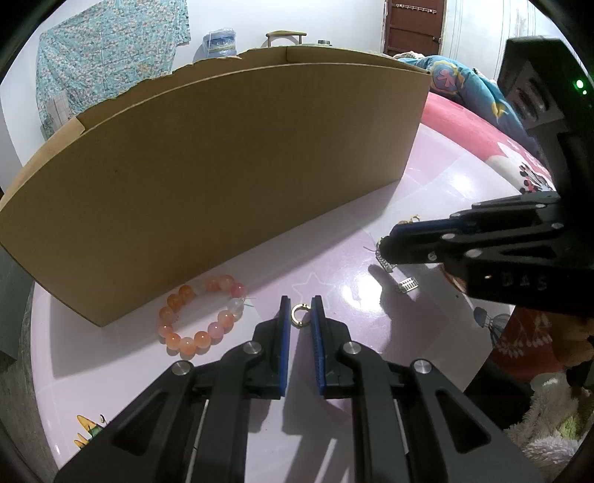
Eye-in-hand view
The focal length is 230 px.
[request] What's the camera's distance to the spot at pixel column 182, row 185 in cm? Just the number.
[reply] 9.1
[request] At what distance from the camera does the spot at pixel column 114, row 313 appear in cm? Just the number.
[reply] 11.7
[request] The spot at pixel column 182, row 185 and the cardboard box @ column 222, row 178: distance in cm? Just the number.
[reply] 2.0
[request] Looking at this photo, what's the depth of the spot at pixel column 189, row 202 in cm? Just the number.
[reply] 10.1
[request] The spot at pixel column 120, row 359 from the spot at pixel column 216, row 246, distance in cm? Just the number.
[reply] 10.7
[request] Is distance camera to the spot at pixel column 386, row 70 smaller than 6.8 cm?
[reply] No
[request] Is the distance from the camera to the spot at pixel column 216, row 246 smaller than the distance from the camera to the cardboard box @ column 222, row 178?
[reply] No
